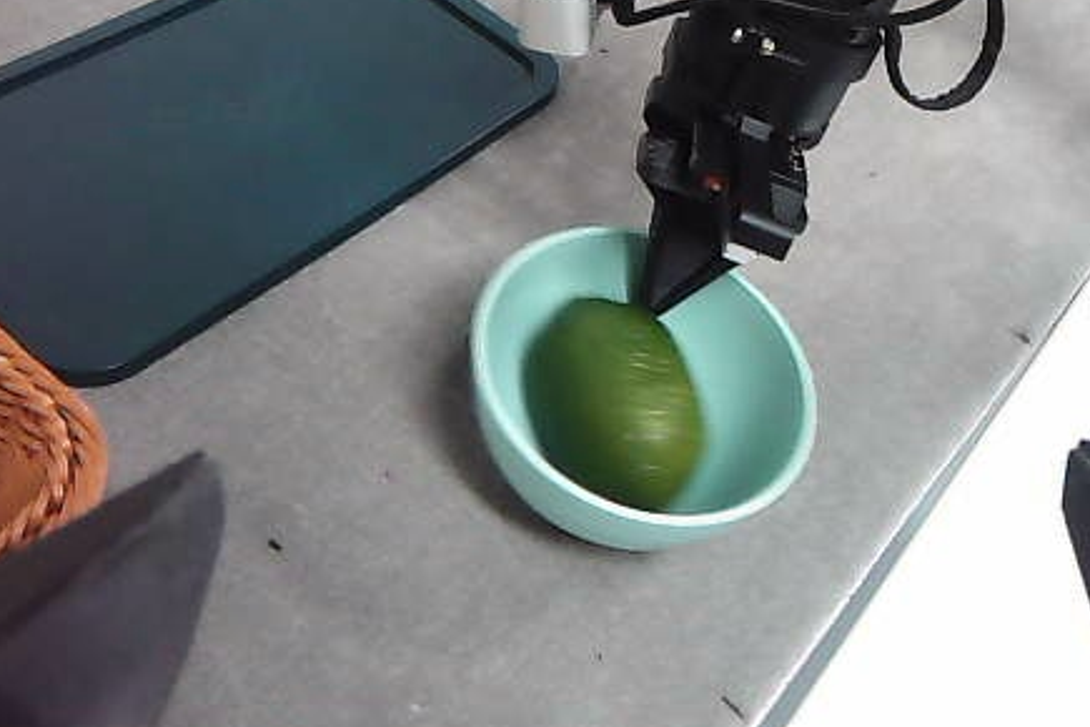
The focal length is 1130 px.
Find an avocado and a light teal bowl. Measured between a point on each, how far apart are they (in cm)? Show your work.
Avocado: at (615, 409), depth ≈ 38.3 cm
Light teal bowl: at (742, 354), depth ≈ 41.9 cm
Gap across the image ≈ 4.8 cm
Depth gap = 41.9 - 38.3 = 3.6 cm
Total distance = √(gap across the image² + depth gap²) = √(4.8² + 3.6²) = 6.0 cm
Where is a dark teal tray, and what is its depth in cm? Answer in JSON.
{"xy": [114, 189], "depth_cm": 46.4}
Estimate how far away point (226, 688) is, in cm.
34.5
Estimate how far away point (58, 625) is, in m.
0.093
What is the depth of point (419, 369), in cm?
43.5
